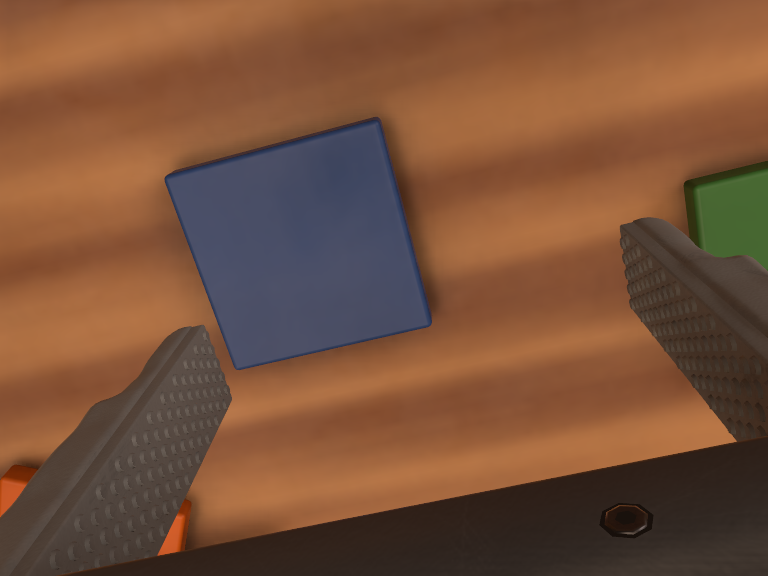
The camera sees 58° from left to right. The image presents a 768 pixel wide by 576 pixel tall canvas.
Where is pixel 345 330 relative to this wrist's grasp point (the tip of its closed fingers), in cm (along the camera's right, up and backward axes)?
(-2.3, -0.9, -8.0)

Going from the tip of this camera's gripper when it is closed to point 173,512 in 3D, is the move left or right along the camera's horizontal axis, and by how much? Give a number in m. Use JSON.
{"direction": "left", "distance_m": 0.053}

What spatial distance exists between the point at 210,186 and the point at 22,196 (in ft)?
0.25

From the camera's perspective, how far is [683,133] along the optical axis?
9.76 inches

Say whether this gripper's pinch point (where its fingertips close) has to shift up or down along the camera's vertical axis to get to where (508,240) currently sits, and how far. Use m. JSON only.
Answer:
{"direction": "up", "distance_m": 0.026}

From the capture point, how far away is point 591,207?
25.8 cm

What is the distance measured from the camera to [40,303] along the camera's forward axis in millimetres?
279

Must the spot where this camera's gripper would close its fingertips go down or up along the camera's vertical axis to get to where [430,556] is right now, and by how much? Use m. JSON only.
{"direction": "down", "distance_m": 0.018}

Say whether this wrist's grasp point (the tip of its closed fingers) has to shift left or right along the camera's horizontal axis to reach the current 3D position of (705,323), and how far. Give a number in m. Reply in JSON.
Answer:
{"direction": "right", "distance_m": 0.049}

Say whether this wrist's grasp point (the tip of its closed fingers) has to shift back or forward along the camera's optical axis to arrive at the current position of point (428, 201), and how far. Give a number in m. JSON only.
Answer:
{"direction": "forward", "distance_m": 0.074}

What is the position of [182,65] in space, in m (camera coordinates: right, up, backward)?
(-0.071, 0.078, -0.245)

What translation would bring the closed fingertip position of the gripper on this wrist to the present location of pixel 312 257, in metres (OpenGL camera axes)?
(-0.034, 0.019, -0.071)

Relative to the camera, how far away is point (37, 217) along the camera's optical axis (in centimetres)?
26.7

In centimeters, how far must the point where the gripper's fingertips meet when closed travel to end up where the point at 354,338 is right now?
8.5

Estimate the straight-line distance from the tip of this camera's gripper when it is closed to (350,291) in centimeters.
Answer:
7.8

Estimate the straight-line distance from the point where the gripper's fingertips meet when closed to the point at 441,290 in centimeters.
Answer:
8.8

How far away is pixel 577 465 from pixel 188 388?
0.19m

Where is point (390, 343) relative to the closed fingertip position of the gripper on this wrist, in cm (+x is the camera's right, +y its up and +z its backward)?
(-0.6, -1.5, -9.5)

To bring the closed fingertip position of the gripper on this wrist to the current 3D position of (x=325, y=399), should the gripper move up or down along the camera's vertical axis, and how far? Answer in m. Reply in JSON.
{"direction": "down", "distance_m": 0.039}

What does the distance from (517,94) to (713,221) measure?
83 mm
